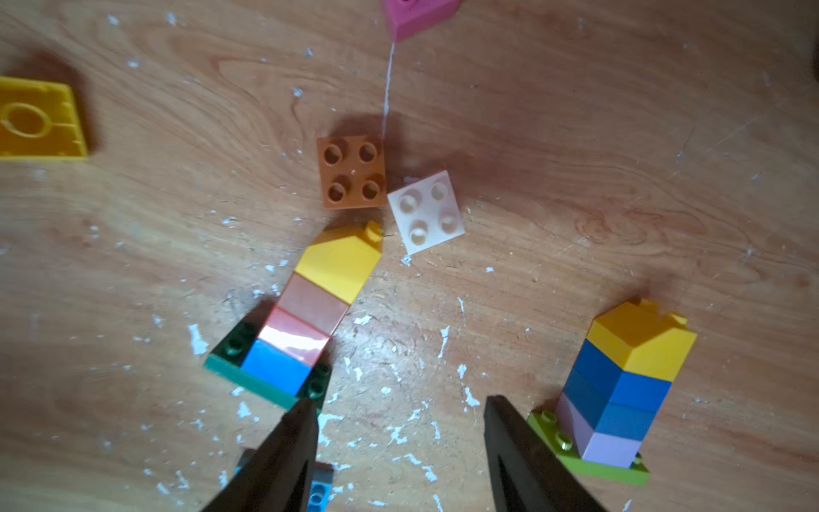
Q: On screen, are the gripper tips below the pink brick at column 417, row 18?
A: Yes.
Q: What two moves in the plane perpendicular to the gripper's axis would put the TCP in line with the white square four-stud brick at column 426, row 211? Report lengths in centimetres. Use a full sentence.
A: In the tool frame, pointing the fingers straight at the white square four-stud brick at column 426, row 211 calls for a shift of 1.2 cm right and 3.9 cm up.
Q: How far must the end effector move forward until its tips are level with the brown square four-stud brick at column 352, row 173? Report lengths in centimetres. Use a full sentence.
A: Along where the gripper points, the separation between its tips and the brown square four-stud brick at column 352, row 173 is 7.7 cm.
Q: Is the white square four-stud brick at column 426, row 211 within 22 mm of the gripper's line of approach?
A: no
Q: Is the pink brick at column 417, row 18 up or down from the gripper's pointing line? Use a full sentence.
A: To aim directly at the pink brick at column 417, row 18, the end effector must shift, in its own frame, up.
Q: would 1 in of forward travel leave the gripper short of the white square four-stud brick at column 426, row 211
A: yes
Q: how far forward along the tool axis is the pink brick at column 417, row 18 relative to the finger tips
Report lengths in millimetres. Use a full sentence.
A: Moving straight along its axis, the tool tip reaches the level of the pink brick at column 417, row 18 after 94 mm.
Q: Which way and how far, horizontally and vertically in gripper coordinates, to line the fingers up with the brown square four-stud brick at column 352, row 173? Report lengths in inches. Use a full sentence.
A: Aligning the claw with the brown square four-stud brick at column 352, row 173 in the tool frame takes 1.0 in left and 2.2 in up.
